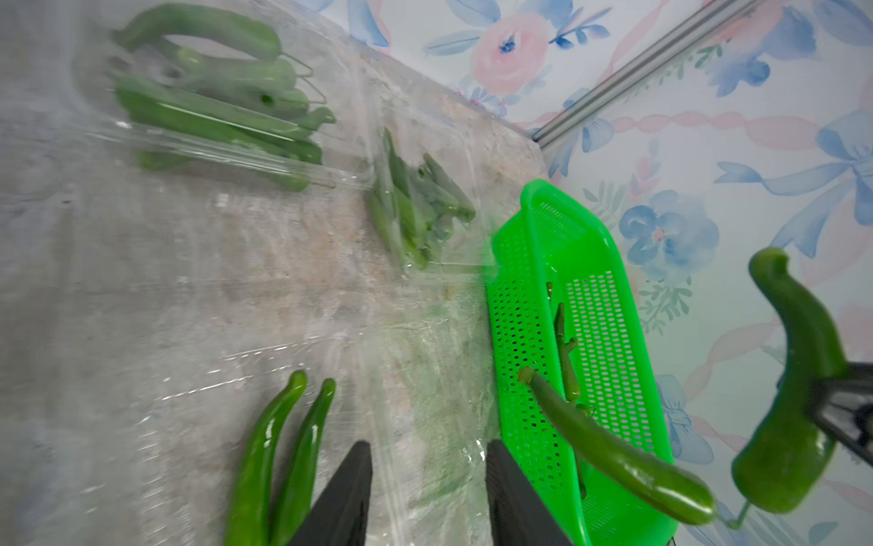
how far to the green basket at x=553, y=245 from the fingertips Roughly 44.8 centimeters.
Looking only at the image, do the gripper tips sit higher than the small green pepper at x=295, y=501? Yes.
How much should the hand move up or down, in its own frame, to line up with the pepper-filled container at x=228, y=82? Up 10.5 centimeters.
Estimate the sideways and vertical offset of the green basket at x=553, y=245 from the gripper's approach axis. Right 19.7 centimeters, then down 8.8 centimeters.
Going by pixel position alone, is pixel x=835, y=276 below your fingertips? No.
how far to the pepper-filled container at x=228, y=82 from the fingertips Roughly 24.7 centimeters.
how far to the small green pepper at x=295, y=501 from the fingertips Roughly 14.7 centimeters.
